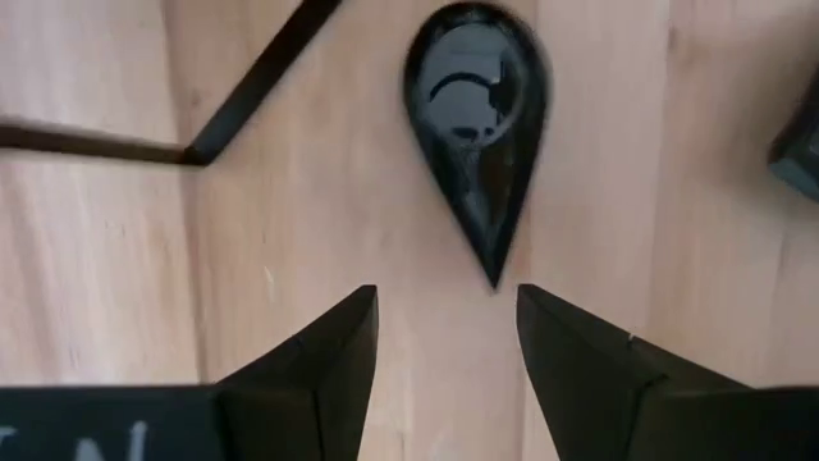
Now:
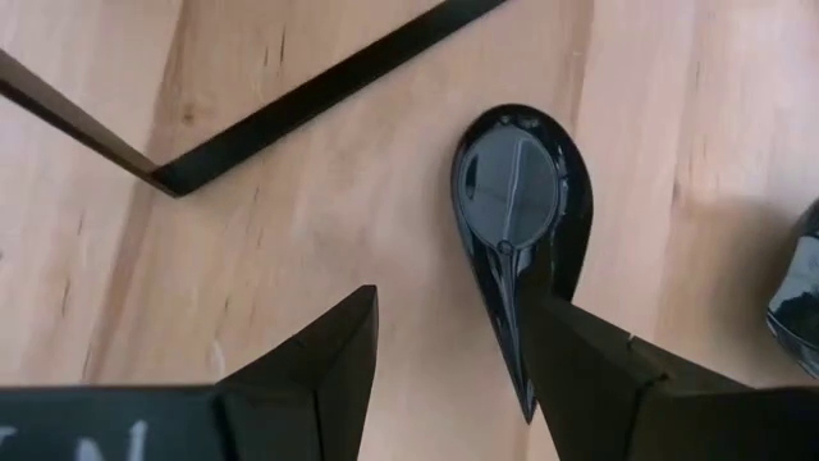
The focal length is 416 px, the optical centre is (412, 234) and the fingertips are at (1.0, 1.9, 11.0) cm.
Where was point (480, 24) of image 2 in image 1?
out of view
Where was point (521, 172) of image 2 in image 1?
[473, 70]
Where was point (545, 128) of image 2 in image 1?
[486, 17]
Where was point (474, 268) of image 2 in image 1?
[434, 176]
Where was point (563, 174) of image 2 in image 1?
[518, 59]
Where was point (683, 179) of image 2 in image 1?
[683, 22]
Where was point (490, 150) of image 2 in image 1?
[438, 57]
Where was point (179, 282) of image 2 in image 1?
[229, 226]
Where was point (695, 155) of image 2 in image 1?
out of view
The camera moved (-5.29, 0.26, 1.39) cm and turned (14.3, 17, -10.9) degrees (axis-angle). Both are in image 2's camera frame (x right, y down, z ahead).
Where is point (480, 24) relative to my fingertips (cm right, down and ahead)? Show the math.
Same point in image 1: out of view, so can't triangulate
Depth ≈ 14.8 cm
Right of the camera = (x - centre x) × depth / focal length = (480 - 412) × 14.8 / 416 = 2.4 cm
Down from the camera = (y - centre y) × depth / focal length = (24 - 234) × 14.8 / 416 = -7.5 cm
Offset = (right, down, depth) - fingertips = (2.4, -7.5, 14.8) - (1.0, 1.9, 11.0) = (1.4, -9.4, 3.8) cm
If I closed now, would that point be between the fingertips? no
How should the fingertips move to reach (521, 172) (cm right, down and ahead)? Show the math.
Same point in image 1: (473, 70)
Lens distortion: small
With the camera's turn undone = (473, 70) rotated by (-14.3, -17, 10.9) degrees = (367, 184)
Parallax in x = 367 - 521 = -154 px
Pixels from centre = 367 - 412 = -45 px
Depth = (focal length × move right - pixels from centre × move ahead) / parallax = (416 × (-5.29) - (-45) × 1.39) / (-154) = (-2200.64 - (-62.55)) / (-154) = -2138.09 / (-154) = 13.9 cm
Right of the camera = (x - centre x) × depth / focal length = (521 - 412) × 13.9 / 416 = 3.6 cm
Down from the camera = (y - centre y) × depth / focal length = (172 - 234) × 13.9 / 416 = -2.1 cm
Offset = (right, down, depth) - fingertips = (3.6, -2.1, 13.9) - (1.0, 1.9, 11.0) = (2.6, -4.0, 2.9) cm
If I closed now, would that point be between the fingertips? no
